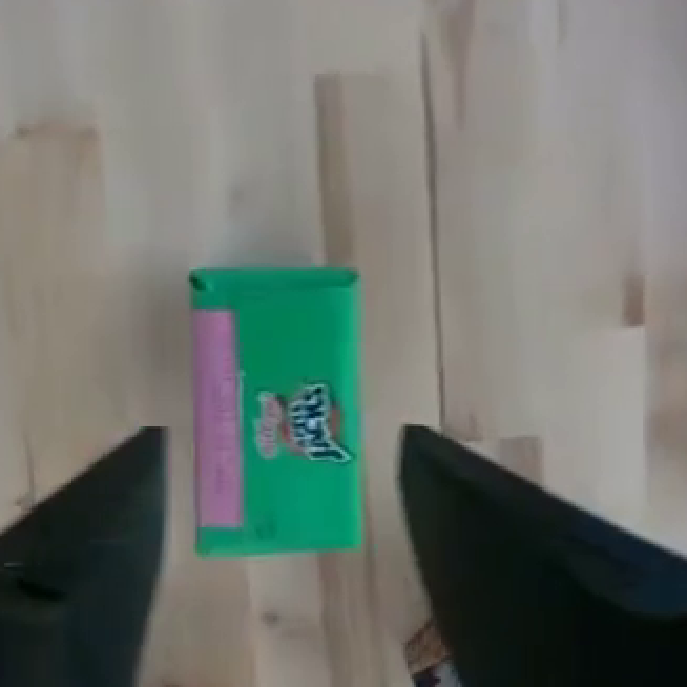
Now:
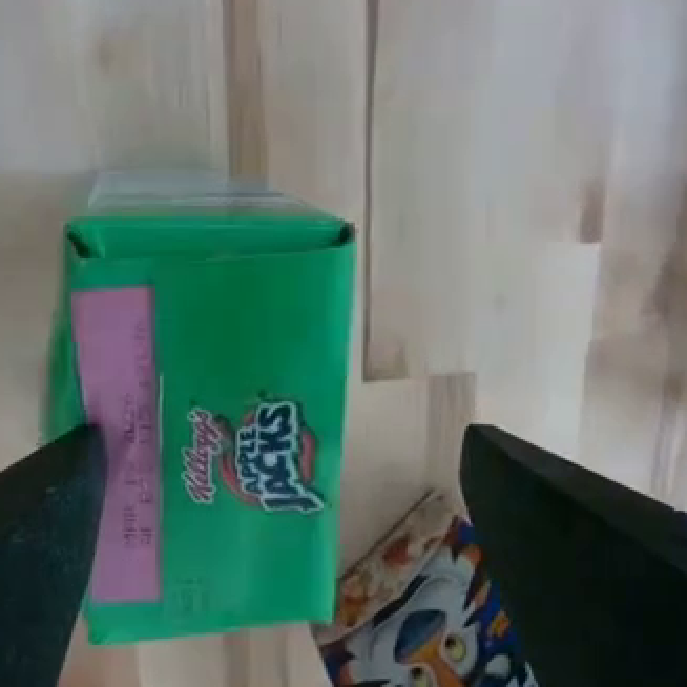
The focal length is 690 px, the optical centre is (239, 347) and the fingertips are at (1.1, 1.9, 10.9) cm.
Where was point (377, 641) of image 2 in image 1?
[450, 672]
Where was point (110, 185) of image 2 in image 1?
[228, 264]
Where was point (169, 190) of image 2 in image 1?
[266, 264]
